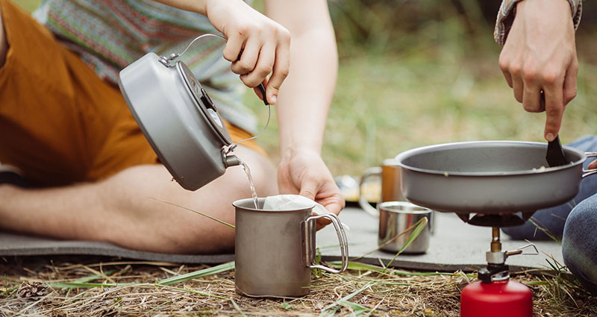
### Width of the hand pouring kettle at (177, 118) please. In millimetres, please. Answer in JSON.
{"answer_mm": 153}

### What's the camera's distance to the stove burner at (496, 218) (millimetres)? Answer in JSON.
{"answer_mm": 984}

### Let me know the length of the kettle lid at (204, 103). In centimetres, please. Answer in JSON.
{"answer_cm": 10.9}

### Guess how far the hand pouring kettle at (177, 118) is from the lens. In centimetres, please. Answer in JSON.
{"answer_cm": 101.0}

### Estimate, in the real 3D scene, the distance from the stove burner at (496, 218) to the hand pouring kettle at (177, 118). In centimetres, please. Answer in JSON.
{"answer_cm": 35.3}

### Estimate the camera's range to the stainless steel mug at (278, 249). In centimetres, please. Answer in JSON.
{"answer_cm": 105.7}

